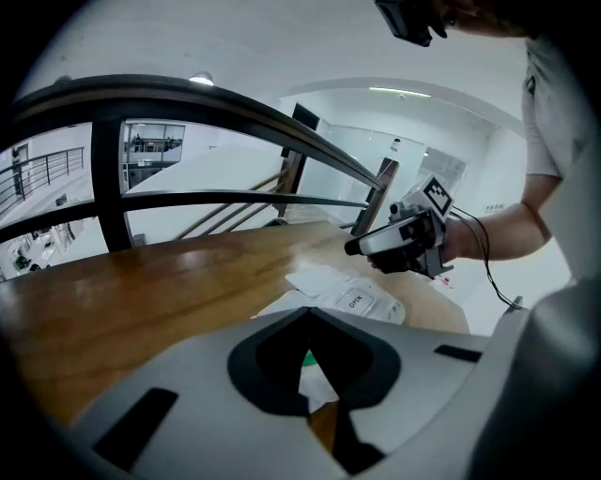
does the spot at [350, 215] exceed 2 meters in distance from the camera
Return JSON. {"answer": true}
How far away does the dark metal railing at pixel [235, 113] sit from the point where this was shot? Report lengths in meters. Return JSON. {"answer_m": 0.22}
Kindly provide the distance between the dark metal railing at pixel [235, 113] and the spot at [431, 297]. Report lengths in meters. Return JSON. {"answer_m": 0.64}
How much further away from here is the spot at [372, 117] than the spot at [256, 161]? Report lengths in meters. Return JSON. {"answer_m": 0.82}
How far away does the spot at [263, 166] sit from the point where this was shot? Report lengths in meters. Return JSON. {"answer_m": 1.80}
Determine the distance from the spot at [372, 117] to the spot at [256, 161]. Report lengths in meters. Return JSON. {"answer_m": 2.98}
Is it the spot at [431, 297] or the spot at [296, 187] that's closer to the camera? Return JSON. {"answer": "spot at [431, 297]"}
What's the depth of the spot at [209, 185] in this frame? Report lengths in meters. Return JSON. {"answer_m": 1.40}
